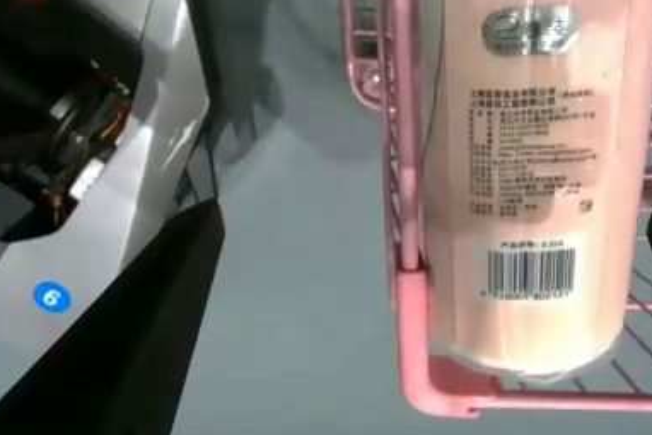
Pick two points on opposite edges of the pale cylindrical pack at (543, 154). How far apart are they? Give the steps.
Physical size ≈ 7.3 cm
Opposite edges: (425, 154), (646, 154)
Apparent size = 646 − 425 = 221 px
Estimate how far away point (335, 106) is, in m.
0.857
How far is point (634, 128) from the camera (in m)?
0.177
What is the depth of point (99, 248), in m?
0.735
